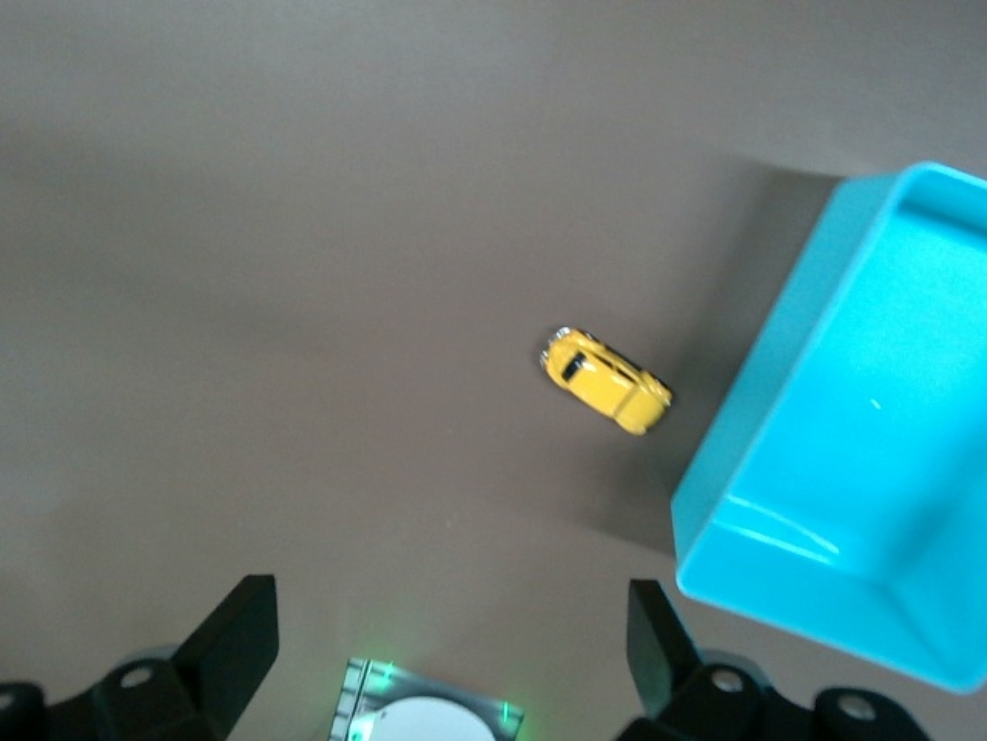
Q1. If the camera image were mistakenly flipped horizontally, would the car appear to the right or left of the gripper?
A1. left

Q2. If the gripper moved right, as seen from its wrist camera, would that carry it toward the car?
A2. yes

